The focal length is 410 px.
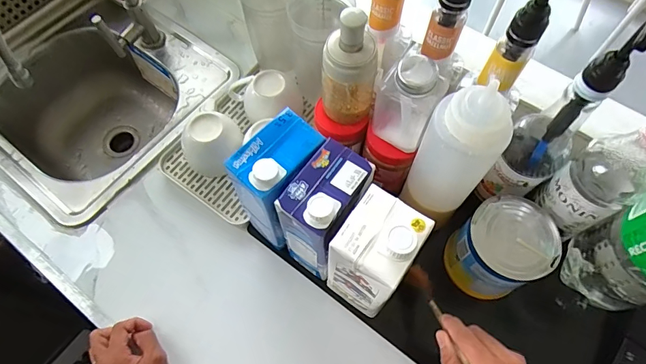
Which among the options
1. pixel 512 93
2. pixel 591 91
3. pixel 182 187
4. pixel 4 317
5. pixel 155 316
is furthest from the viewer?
pixel 4 317

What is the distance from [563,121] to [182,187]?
493mm

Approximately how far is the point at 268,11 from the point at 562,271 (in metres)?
0.537

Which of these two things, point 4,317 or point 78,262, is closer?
point 78,262

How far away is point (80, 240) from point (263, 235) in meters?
0.261

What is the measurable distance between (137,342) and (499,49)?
527 millimetres

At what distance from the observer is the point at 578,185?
1.448 feet

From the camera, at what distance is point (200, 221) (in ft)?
1.913

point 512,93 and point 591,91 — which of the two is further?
point 512,93

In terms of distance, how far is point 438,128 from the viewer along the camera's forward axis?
0.397 metres

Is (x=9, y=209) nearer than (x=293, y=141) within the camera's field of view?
No

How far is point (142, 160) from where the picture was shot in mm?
625

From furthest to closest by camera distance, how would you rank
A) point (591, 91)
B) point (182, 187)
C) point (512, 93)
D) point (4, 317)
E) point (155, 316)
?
point (4, 317) > point (182, 187) > point (155, 316) > point (512, 93) > point (591, 91)

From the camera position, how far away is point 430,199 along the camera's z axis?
509 mm

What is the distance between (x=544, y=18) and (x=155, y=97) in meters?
0.702

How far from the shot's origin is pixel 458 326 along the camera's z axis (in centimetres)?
40.4

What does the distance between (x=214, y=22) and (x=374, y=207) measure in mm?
530

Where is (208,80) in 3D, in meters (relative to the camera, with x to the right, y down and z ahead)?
(-0.196, -0.174, 0.697)

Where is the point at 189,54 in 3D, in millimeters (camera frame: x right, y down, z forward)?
(-233, -221, 710)

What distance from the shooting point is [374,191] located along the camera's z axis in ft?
1.283

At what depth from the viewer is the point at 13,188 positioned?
59.4 centimetres

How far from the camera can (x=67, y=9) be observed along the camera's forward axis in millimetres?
721

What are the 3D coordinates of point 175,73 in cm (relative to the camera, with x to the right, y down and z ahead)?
(-25.1, -18.4, 69.4)
